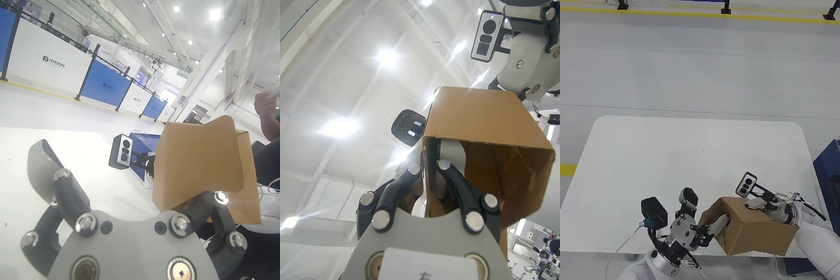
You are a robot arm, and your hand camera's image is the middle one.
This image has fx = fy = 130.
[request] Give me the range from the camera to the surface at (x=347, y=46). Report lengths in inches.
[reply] Depth: 138.7 inches.
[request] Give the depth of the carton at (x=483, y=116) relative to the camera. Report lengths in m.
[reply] The depth is 0.096 metres.
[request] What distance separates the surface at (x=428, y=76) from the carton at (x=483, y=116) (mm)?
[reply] I'd say 5025 millimetres.
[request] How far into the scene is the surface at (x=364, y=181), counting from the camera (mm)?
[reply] I'd estimate 4970 millimetres.
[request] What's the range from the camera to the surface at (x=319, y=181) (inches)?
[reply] 167.6 inches from the camera.
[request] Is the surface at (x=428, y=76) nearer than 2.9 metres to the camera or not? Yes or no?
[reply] No
